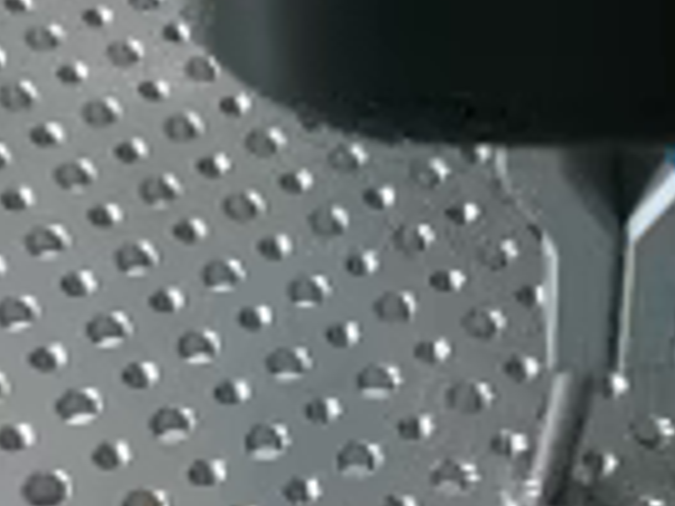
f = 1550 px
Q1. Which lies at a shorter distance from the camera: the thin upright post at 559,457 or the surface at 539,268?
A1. The thin upright post at 559,457

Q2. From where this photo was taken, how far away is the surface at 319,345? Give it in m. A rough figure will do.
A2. 0.34 m

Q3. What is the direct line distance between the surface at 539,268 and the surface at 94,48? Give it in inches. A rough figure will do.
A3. 5 in

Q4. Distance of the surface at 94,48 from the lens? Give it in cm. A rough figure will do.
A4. 39 cm

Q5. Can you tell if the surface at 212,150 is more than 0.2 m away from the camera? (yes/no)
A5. Yes

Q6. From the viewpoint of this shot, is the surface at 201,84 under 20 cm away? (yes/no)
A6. No

